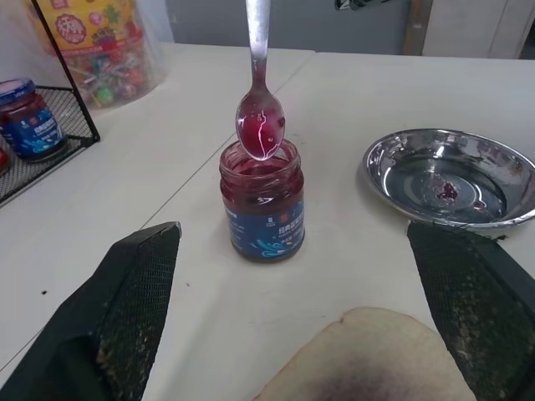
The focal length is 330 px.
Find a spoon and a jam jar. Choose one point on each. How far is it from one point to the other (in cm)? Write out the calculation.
Spoon: pixel (259, 114), depth ≈ 18.0 cm
Jam jar: pixel (262, 191), depth ≈ 19.7 cm
Difference across the image ≈ 4.2 cm
Depth difference = 19.7 − 18.0 = 1.7 cm
Distance = √(difference across the image² + depth difference²) = √(4.2² + 1.7²) = 4.5 cm
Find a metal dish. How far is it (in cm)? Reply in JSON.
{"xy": [457, 179], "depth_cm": 28.8}
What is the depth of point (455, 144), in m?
0.301
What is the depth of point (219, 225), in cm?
27.8
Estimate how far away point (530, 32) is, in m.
0.811
